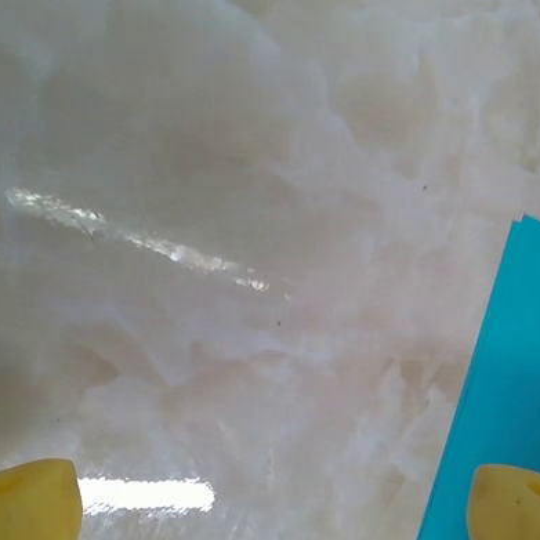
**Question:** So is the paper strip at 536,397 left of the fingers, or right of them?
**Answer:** right

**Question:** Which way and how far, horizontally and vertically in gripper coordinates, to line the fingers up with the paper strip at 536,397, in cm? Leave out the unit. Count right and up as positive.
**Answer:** [10.1, -5.7]

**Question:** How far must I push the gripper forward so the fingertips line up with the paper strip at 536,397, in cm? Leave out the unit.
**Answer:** 10.2

